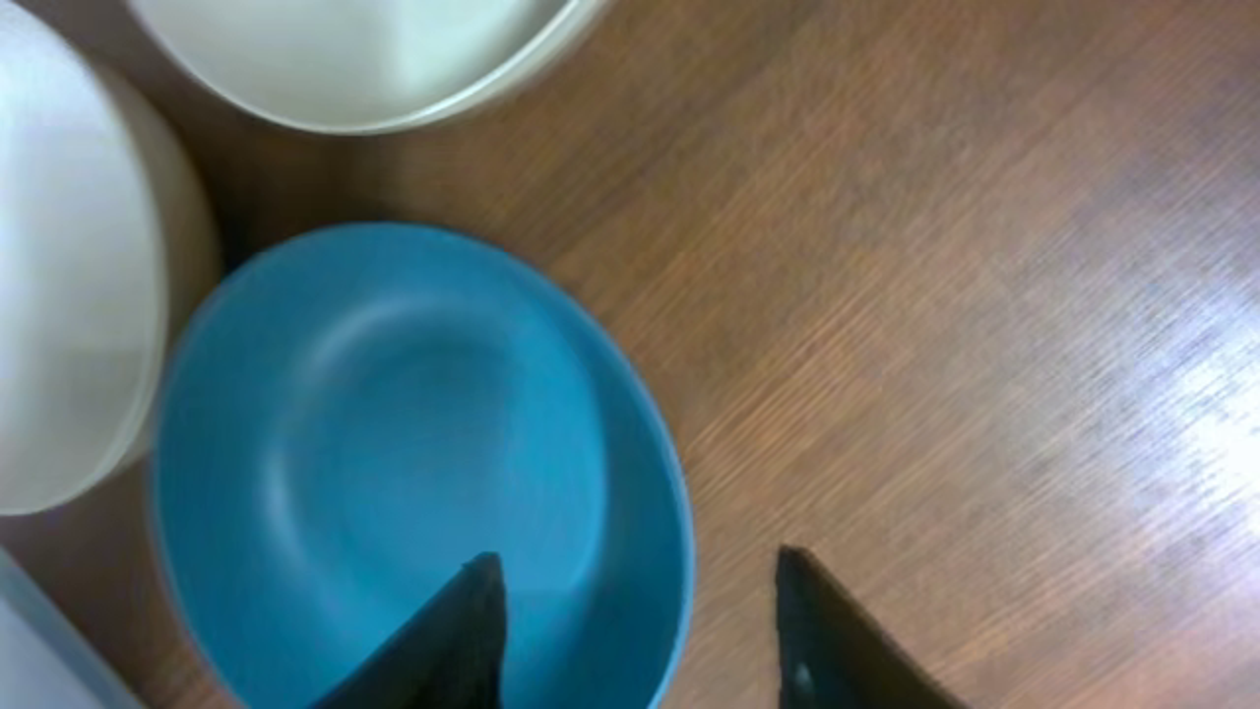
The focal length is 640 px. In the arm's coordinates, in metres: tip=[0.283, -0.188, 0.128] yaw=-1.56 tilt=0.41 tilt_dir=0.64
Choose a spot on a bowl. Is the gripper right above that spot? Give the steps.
Bowl: at (414, 426)
Where the gripper would land: (720, 415)
Gap right in the image ≈ -0.120 m
Gap up in the image ≈ -0.011 m
Image right, in the arm's axes = (cos(yaw), sin(yaw)) = (cos(-1.56), sin(-1.56)) = (0.011, -1.000)
Image up, in the arm's axes = (-sin(yaw), cos(yaw)) = (1.000, 0.011)
Move = gap right × image right + gap up × image up = -0.120 × (0.011, -1.000) + (-0.011) × (1.000, 0.011) = (-0.012, 0.120) m
Goal = tip + move = (0.283, -0.188) + (-0.012, 0.120) = (0.271, -0.068) m
Length of the move = √((-0.012)² + 0.120²) = 0.121 m
Lined up (within 0.02 m)? 0.121 ≥ 0.02, so no
